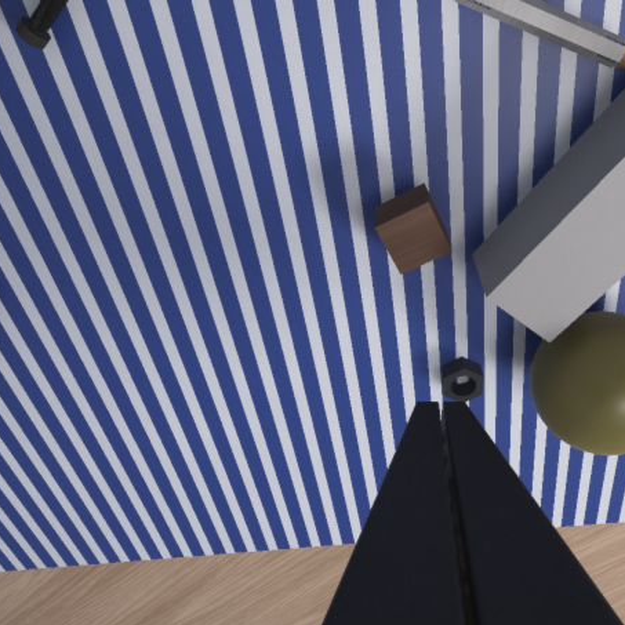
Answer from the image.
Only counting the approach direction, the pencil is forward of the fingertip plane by 4.2 inches.
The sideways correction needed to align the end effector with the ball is 2.8 inches to the right.
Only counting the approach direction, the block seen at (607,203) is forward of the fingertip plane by 3.0 inches.
